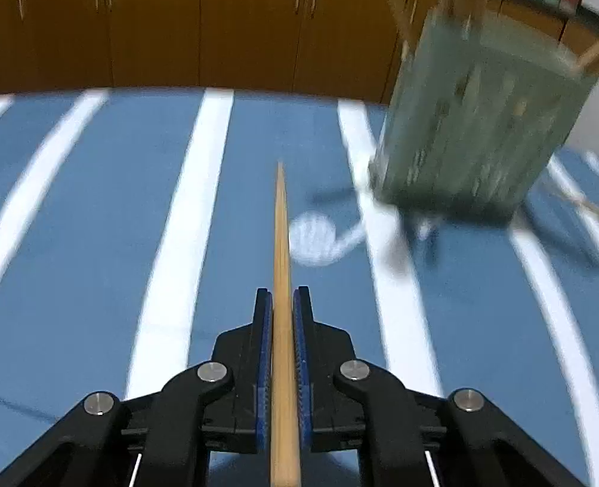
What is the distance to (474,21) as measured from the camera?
0.508 ft

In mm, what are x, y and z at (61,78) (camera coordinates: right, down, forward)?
(-1019, -684, 1218)

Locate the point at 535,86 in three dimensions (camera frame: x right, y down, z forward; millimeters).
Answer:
(150, -93, 180)

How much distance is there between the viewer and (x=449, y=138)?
21.9 cm

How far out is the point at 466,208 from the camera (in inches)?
10.59

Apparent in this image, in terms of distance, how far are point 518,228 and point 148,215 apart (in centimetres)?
29.2

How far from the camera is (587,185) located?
0.358 metres

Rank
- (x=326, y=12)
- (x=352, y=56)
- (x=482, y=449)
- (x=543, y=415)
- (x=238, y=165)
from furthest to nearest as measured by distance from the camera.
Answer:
(x=352, y=56)
(x=326, y=12)
(x=238, y=165)
(x=543, y=415)
(x=482, y=449)

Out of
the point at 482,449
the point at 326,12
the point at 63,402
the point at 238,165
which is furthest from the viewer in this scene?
the point at 326,12

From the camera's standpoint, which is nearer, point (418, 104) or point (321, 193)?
point (418, 104)

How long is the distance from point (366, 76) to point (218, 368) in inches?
58.85

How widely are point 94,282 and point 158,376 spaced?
0.230ft

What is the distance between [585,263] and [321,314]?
0.841ft

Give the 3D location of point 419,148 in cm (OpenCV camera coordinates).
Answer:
(7.9, -6.1, 22.8)

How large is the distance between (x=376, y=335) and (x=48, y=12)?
1598 mm

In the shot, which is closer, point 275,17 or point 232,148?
point 232,148

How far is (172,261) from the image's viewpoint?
0.209 m

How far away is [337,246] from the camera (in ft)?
0.779

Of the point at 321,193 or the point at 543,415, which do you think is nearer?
the point at 543,415

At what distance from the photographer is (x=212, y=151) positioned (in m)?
0.280

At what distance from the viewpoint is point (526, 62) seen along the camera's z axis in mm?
168

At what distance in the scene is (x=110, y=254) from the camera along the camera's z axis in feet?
0.668

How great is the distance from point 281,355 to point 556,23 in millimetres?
1836
